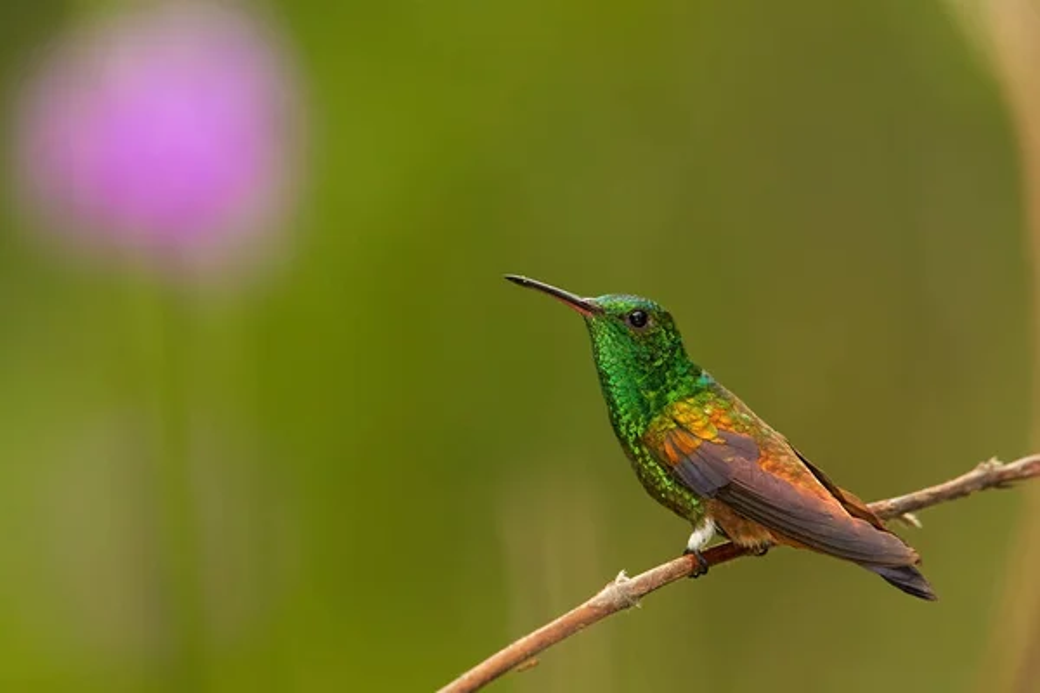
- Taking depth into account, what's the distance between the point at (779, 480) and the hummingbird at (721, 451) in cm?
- Around 1.3 cm, point to point.
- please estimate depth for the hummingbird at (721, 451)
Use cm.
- Close to 29.6 cm.
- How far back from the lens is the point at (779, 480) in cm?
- It's about 28.8 cm away.
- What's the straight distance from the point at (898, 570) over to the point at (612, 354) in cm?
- Roughly 6.4 cm in a straight line.
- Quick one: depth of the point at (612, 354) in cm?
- Approximately 30.0 cm.
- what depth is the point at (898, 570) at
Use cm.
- About 26.8 cm from the camera.
